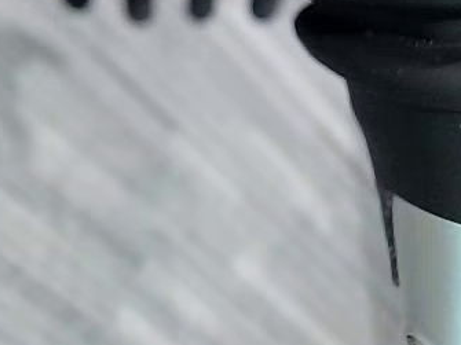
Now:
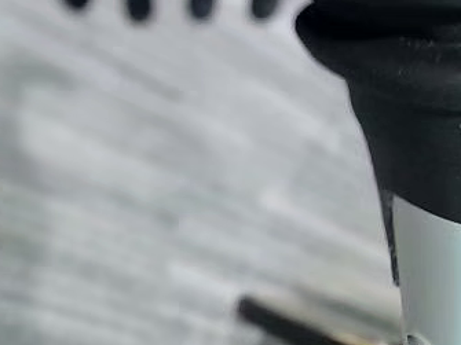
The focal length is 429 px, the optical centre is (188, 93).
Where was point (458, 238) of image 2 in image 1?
on the gripper
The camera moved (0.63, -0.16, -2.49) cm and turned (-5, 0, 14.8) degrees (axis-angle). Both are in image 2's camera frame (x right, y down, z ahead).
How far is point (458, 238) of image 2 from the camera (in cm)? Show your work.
In image 1: it moves with the camera, so can't triangulate
Estimated depth ≈ 8.5 cm
